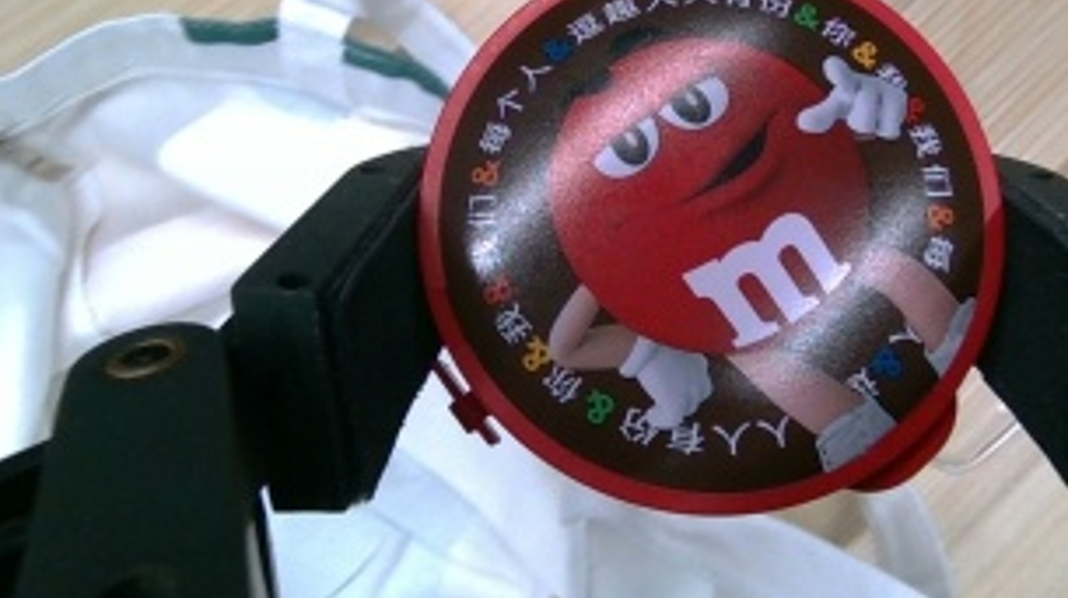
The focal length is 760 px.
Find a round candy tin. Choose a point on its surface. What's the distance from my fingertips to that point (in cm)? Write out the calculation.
Where the fingertips would meet: pixel (712, 250), depth ≈ 11.4 cm
Round candy tin: pixel (712, 229), depth ≈ 7.3 cm
Forward = object depth - fingertip depth = 7.3 - 11.4 = -4.1 cm
Right of the fingertips ≈ -0.3 cm
Down from the fingertips ≈ -0.5 cm
Total distance = √(forward² + right² + down²) = √((-4.1)² + (-0.3)² + (-0.5)²) = 4.1 cm
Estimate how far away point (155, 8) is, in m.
0.35
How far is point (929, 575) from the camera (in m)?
0.25
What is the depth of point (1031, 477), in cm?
27.9
